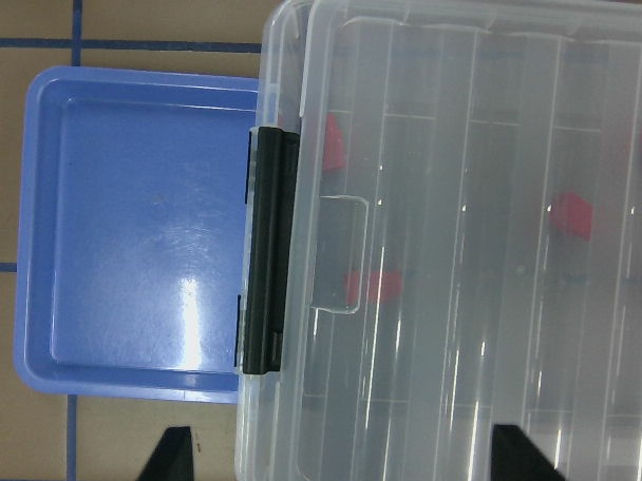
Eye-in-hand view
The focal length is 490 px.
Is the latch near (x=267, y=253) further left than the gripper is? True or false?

True.

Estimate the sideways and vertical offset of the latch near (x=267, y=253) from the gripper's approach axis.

4.1 centimeters left, then 3.8 centimeters up.

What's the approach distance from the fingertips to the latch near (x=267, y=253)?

19.6 centimeters.

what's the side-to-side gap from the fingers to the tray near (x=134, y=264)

19.6 centimeters left.

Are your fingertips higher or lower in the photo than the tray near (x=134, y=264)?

Lower.

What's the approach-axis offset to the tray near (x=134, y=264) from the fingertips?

36.3 centimeters.

